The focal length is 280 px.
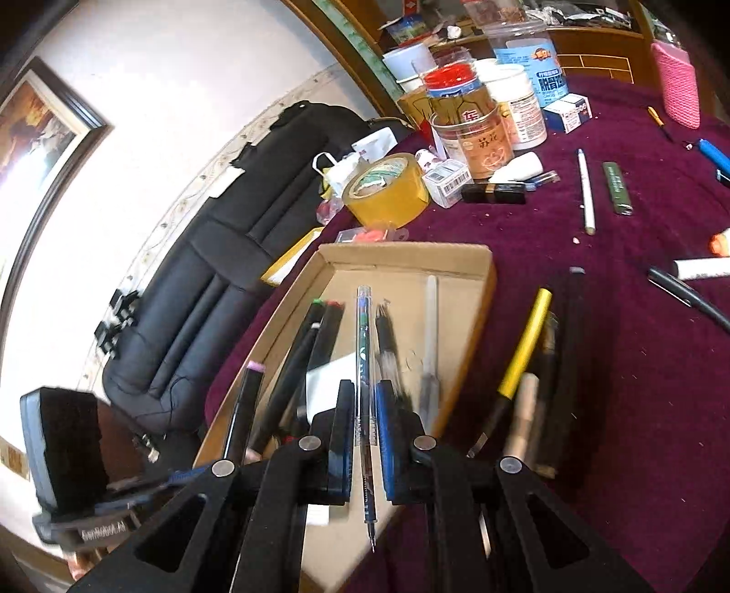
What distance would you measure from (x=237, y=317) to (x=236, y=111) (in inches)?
41.95

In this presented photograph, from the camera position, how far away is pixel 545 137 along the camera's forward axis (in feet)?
0.833

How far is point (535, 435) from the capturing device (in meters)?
0.134

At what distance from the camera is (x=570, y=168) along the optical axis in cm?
21.7

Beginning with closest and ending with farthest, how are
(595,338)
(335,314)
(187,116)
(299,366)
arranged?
(595,338), (299,366), (335,314), (187,116)

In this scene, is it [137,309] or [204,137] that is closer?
[137,309]

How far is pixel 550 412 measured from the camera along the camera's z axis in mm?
134

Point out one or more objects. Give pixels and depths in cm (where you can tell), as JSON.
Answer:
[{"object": "clear pen", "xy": [364, 365]}, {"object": "cardboard tray", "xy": [475, 260], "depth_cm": 20.5}, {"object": "loose pens", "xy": [525, 411], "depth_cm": 14.5}]

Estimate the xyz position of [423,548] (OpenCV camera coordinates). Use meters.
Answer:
(0.041, 0.153, 0.131)

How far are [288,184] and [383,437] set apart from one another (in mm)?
1230

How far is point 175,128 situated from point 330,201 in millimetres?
916

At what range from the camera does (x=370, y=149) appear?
0.976 meters

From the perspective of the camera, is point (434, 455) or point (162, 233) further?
point (162, 233)

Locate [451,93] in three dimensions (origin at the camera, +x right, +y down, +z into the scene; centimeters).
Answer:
(9.0, -21.9, 20.3)

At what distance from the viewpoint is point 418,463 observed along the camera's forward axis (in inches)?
2.94

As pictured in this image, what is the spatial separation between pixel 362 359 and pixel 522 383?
110 mm

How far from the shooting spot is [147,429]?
91.9 centimetres

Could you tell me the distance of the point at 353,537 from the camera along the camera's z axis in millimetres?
155
